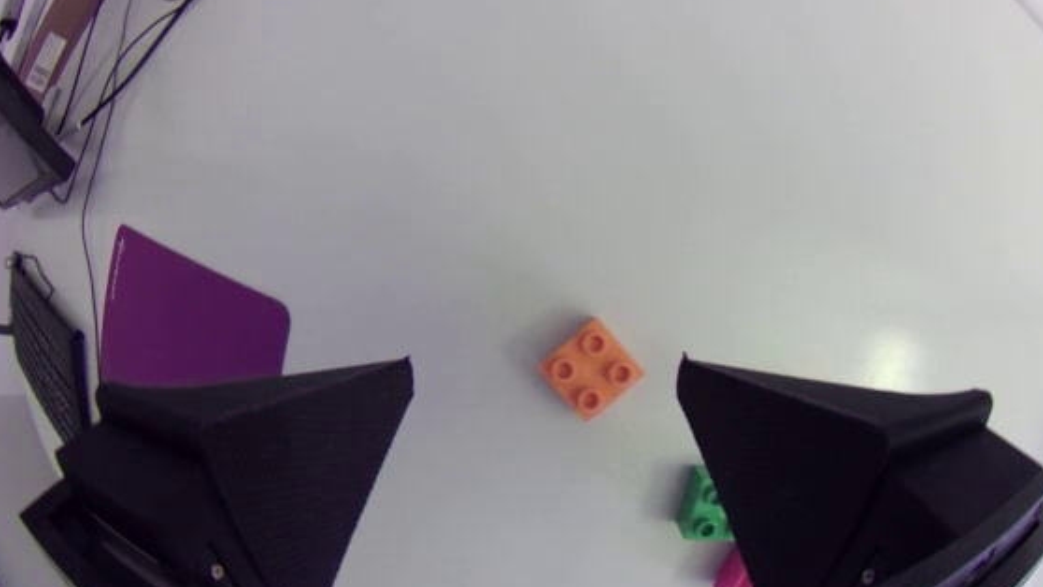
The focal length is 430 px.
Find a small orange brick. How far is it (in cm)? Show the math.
Position in the image: (591, 369)
Edge pixels: (562, 395), (619, 345)
Apparent size = √((619 − 562)² + (395 − 345)²) = 76 px
Real size ≈ 3.1 cm
Distance = focal length × real size ÷ apparent size = 430 × 3.1 ÷ 76 = 17.5 cm
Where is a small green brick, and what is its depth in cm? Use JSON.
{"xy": [703, 526], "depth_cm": 14.7}
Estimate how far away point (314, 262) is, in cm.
20.5
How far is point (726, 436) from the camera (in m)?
0.084
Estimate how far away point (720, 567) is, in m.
0.160
